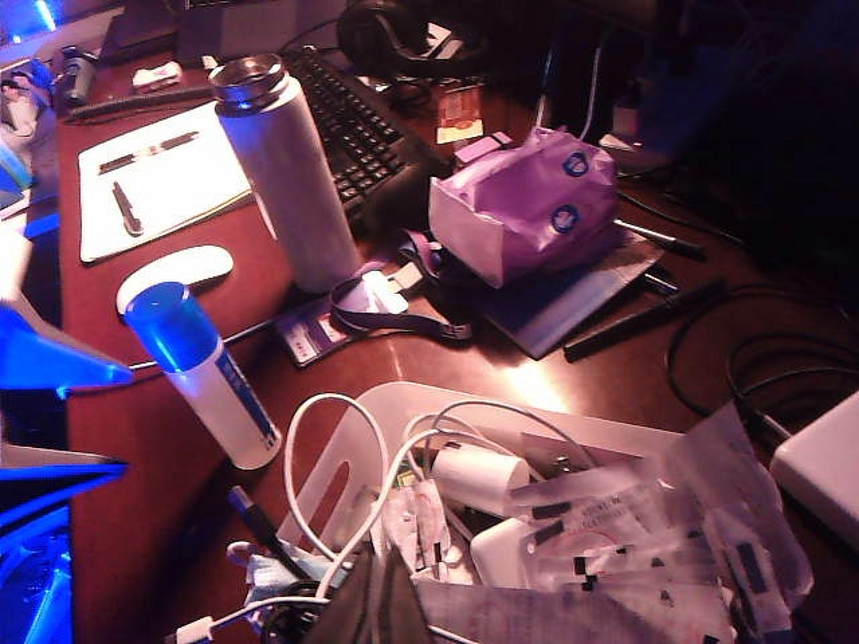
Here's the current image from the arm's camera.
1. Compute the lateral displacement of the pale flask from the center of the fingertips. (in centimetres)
left 11.4 cm
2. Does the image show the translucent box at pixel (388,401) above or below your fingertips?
above
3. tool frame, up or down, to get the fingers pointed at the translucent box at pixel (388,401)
down
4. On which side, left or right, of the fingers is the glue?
left
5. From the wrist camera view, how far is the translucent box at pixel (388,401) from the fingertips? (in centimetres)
26.1 cm
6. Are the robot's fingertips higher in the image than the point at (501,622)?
yes
